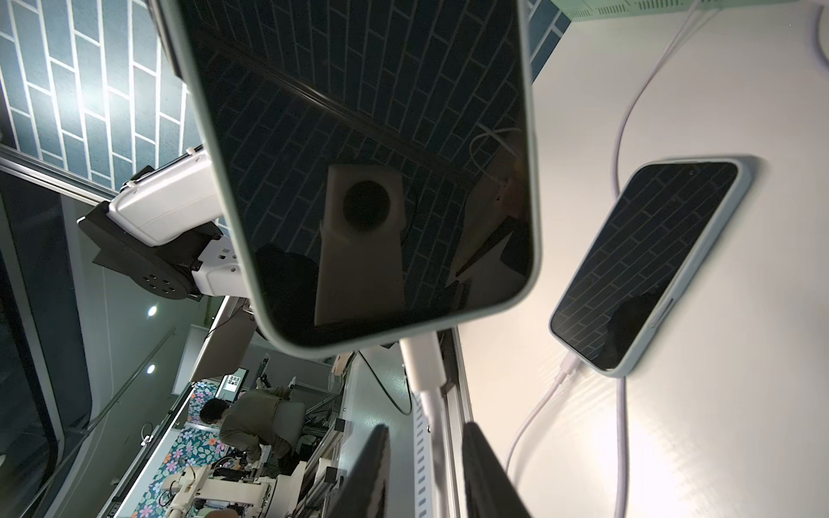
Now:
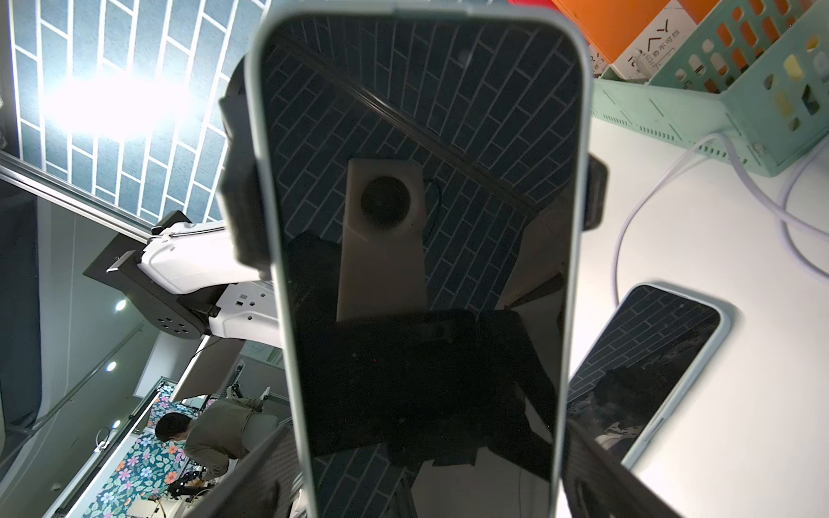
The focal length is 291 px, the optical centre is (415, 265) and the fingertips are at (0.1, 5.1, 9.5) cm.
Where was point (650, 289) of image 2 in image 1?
[653, 171]
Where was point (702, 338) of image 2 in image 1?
[715, 205]
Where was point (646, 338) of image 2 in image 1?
[646, 234]
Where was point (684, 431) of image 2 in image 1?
[697, 308]
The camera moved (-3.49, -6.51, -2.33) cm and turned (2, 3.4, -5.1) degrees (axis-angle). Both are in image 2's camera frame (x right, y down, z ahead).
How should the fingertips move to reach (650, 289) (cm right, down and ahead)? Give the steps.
Same point in image 1: (653, 171)
Lens distortion: small, but non-square pixels can throw off triangulation
Estimated depth: about 26.0 cm
Right of the camera: about 20.9 cm
Down from the camera: about 2.0 cm
Offset = (right, down, depth) - fingertips = (20.9, 2.0, 26.0) - (0.1, 5.1, 9.5) = (20.8, -3.1, 16.5) cm
Is that point where the fingertips would close? no
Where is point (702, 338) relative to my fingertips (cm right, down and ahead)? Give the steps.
Same point in image 1: (715, 205)
Lens distortion: small, but non-square pixels can throw off triangulation
Estimated depth: about 21.4 cm
Right of the camera: about 21.2 cm
Down from the camera: about 5.0 cm
Offset = (right, down, depth) - fingertips = (21.2, 5.0, 21.4) - (0.1, 5.1, 9.5) = (21.1, -0.1, 11.9) cm
Is that point where the fingertips would close? no
